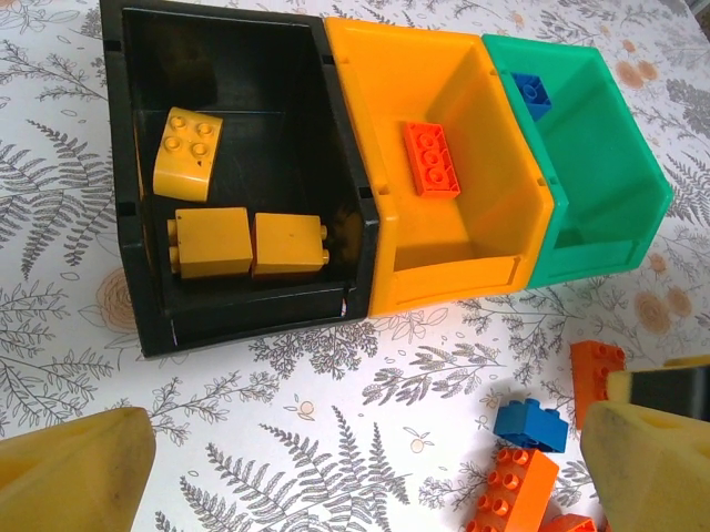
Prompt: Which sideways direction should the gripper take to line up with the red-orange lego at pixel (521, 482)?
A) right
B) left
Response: A

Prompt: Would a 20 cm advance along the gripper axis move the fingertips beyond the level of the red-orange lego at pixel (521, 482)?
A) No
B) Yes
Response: B

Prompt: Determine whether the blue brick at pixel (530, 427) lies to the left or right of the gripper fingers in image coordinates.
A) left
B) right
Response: B

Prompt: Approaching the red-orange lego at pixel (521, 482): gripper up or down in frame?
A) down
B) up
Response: A

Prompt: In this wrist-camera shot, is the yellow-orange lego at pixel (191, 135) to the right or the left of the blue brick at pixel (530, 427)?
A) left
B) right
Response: A

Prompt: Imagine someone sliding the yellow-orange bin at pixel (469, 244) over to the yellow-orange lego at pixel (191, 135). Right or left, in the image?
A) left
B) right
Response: A

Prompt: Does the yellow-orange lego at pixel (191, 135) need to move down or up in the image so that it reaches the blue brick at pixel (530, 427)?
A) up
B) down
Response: B

